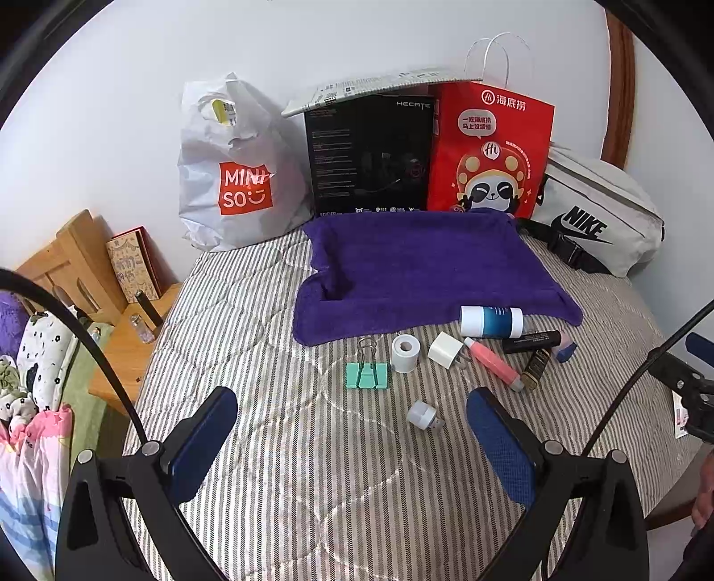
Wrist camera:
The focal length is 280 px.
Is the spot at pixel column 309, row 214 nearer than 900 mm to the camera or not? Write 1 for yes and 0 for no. 1
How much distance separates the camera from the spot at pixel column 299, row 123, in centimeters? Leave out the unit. 40
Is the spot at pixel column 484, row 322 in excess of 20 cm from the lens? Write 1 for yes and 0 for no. 1
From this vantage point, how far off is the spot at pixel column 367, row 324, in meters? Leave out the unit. 0.31
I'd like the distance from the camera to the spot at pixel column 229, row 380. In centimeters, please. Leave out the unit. 28
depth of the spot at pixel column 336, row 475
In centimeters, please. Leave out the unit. 21
